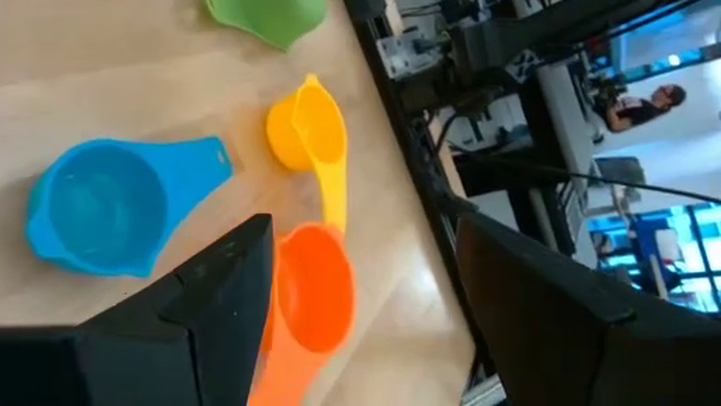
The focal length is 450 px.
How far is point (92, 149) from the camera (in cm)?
21.9
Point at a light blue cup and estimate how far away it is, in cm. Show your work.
Pixel: (119, 190)
Edge pixels: (27, 210), (193, 206)
Apparent size = sqrt((193 - 27)^2 + (210 - 206)^2) = 166 px
Real size ≈ 8.3 cm
Distance = focal length * real size / apparent size = 450 * 8.3 / 166 = 22.5 cm
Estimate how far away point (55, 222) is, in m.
0.219
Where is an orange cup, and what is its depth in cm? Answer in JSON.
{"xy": [311, 292], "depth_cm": 34.0}
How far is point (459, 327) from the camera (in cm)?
60.5
